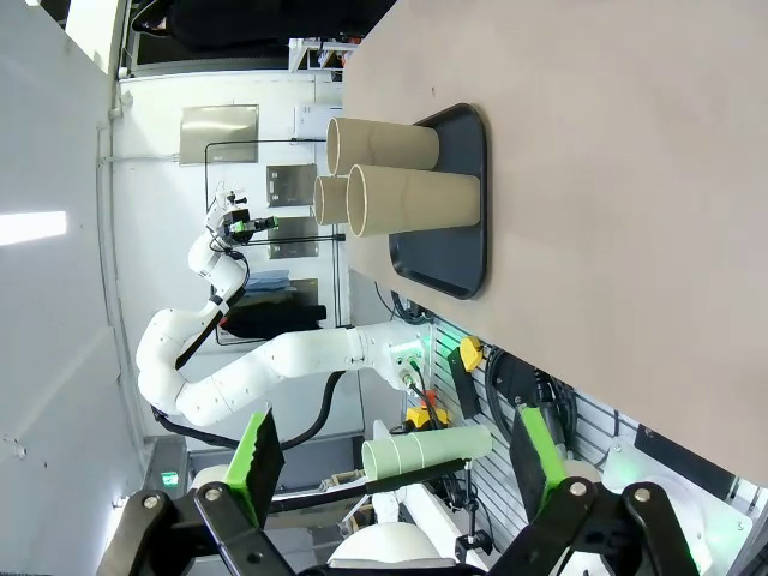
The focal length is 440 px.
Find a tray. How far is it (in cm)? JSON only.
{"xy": [447, 258], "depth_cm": 64.1}
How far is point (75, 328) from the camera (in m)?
2.794
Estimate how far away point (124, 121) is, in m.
3.527
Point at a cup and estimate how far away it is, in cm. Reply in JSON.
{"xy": [355, 141], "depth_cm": 57.0}
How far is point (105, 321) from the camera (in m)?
3.480
